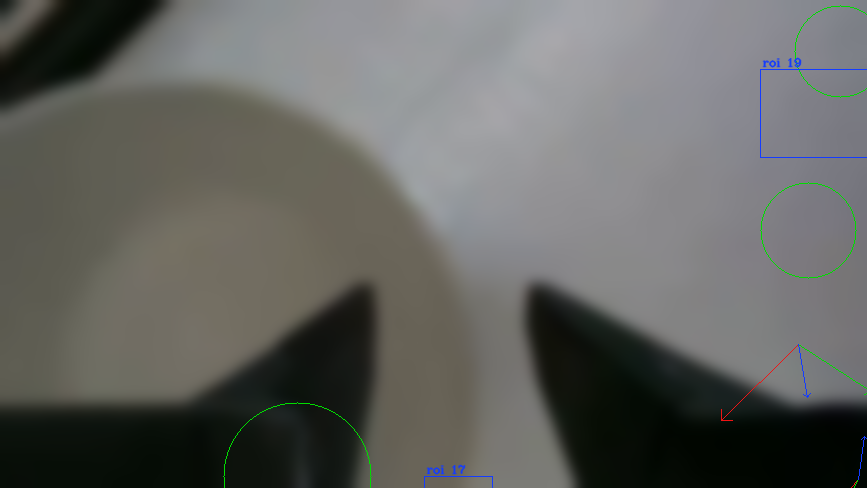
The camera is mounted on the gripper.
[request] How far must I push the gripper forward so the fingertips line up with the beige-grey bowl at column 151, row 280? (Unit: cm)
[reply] 8.1 cm
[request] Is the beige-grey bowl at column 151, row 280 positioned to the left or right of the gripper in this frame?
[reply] left
